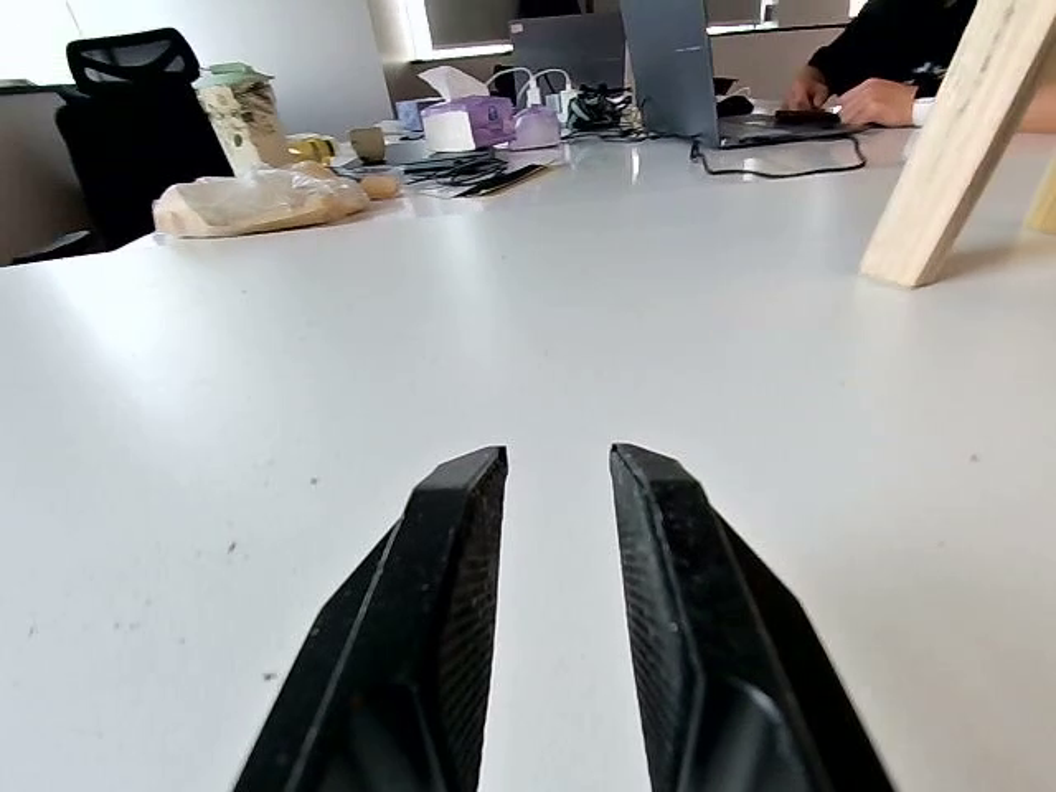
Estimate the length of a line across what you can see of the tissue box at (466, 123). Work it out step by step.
True size: about 15.1 cm
Edges: (424, 132), (511, 114)
Size in the image = sqrt((511 - 424)^2 + (132 - 114)^2) = 89 px
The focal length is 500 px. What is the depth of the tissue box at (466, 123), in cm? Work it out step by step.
Distance = focal length * true size / size in the image = 500 * 15.1 / 89 = 84.8 cm
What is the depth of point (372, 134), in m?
0.813
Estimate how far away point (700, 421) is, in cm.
20.6
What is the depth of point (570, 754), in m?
0.106
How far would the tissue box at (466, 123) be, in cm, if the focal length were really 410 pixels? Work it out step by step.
Distance = focal length * true size / size in the image = 410 * 15.1 / 89 = 69.6 cm
